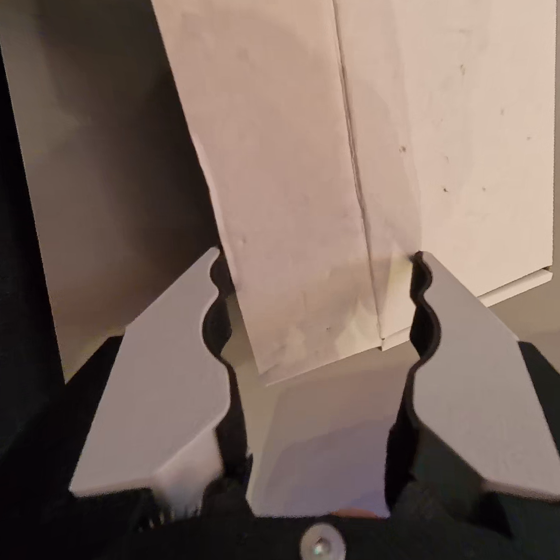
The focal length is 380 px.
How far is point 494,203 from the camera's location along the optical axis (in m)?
0.154

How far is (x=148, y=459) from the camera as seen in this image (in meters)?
0.067

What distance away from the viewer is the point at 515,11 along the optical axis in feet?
0.454

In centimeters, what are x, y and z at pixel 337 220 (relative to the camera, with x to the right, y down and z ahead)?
(2.1, -2.1, 13.2)

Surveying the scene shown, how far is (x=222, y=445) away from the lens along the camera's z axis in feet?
0.235

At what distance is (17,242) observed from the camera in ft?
0.524

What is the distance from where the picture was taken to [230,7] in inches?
4.30

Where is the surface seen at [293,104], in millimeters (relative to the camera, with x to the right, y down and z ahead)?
(5, -55, 120)

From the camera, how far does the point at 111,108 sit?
0.154 m

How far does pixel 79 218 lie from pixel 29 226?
0.019 metres

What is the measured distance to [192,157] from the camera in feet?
0.546

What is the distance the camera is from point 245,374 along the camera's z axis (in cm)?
19.7

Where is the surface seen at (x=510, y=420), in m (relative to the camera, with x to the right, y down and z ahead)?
(0.043, 0.026, 0.066)
